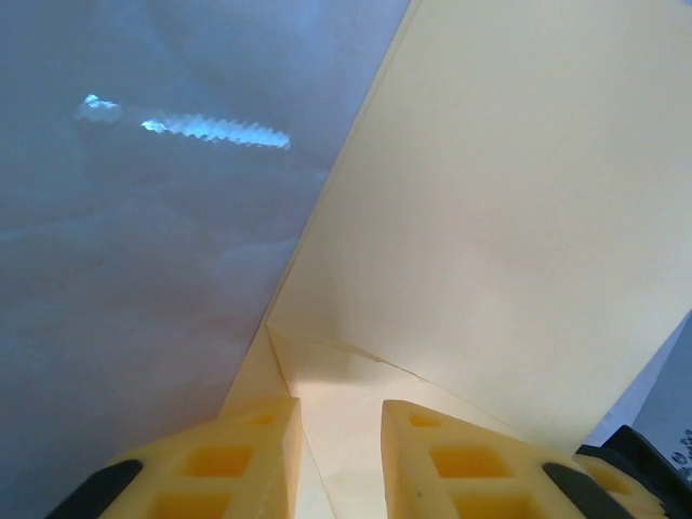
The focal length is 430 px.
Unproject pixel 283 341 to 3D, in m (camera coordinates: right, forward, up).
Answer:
(-0.012, 0.089, -0.016)

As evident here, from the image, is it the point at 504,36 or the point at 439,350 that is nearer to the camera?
the point at 504,36

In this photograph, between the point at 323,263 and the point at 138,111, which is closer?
the point at 138,111

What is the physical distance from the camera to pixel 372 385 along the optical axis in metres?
0.11

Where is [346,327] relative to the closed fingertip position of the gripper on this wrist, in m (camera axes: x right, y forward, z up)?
(0.001, 0.005, 0.019)

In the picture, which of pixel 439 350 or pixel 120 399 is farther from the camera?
pixel 439 350

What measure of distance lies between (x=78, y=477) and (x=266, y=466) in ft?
0.12

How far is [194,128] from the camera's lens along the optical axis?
62 mm

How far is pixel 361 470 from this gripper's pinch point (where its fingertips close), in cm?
4.6

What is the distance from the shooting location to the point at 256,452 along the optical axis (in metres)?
0.07

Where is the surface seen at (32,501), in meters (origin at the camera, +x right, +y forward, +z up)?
(-0.050, 0.069, -0.039)

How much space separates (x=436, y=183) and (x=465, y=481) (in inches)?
2.45

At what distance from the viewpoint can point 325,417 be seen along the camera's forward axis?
108 mm

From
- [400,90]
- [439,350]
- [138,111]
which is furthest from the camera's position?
[439,350]

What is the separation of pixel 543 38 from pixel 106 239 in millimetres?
101

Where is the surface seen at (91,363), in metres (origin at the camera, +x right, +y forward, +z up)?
(-0.039, 0.066, -0.016)

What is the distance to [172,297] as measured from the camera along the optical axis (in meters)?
0.07

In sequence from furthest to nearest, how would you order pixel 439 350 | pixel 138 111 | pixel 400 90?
pixel 439 350 > pixel 400 90 > pixel 138 111

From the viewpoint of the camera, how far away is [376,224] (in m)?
0.09

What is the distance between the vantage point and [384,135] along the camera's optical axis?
84 millimetres

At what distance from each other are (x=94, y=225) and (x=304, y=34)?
4.3 centimetres

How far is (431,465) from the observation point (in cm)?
6.3

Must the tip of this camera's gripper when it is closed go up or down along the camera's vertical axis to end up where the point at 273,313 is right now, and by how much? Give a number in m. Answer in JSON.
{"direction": "up", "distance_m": 0.024}

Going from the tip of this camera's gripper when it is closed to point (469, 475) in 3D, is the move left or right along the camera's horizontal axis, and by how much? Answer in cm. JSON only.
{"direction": "right", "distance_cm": 2.2}

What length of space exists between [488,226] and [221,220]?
0.236 ft

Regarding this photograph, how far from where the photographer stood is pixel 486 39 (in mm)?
89

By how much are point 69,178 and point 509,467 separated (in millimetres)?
75
